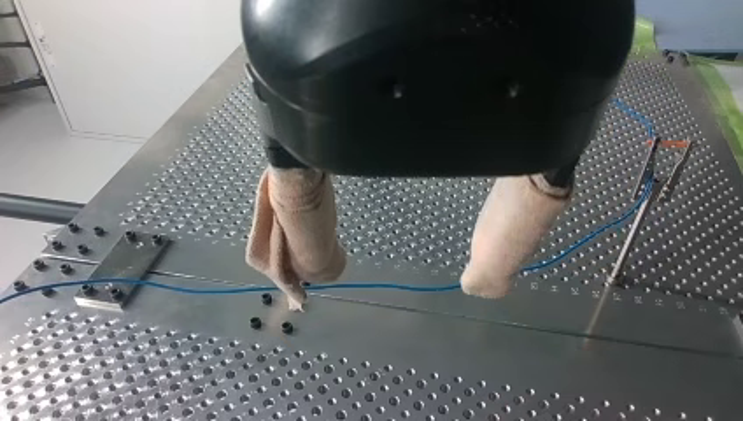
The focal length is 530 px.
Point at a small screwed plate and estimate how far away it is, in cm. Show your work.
Position in the image: (123, 271)
Opposite edges: (94, 308), (152, 233)
Size in pixels = √((152 - 94)² + (308 - 233)²) = 95 px
Physical size ≈ 10.2 cm
Distance from the camera = focal length × physical size / size in pixels = 530 × 10.2 / 95 = 56.9 cm
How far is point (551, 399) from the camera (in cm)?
44.0
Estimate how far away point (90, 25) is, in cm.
166.6
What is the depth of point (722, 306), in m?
0.52
